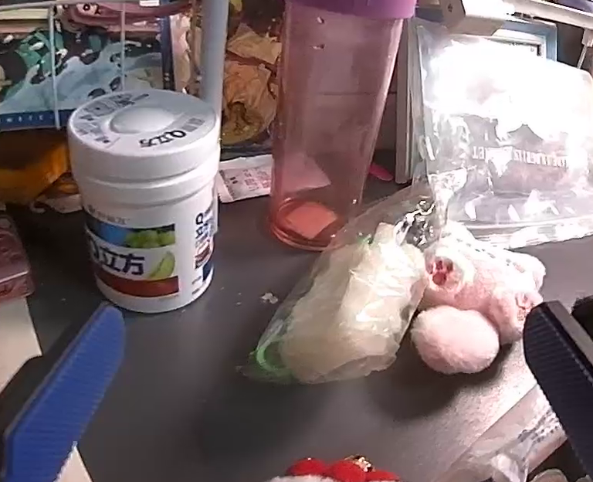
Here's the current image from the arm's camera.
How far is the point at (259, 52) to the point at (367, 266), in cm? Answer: About 19.4 centimeters, straight-line.
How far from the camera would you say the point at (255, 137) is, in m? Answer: Its depth is about 0.366 meters.
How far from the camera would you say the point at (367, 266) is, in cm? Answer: Somewhere near 20.9 centimeters.
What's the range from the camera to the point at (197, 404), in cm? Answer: It's about 19.8 centimeters away.
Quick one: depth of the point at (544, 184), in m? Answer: About 0.346 meters from the camera.
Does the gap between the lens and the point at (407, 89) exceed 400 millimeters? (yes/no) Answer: no
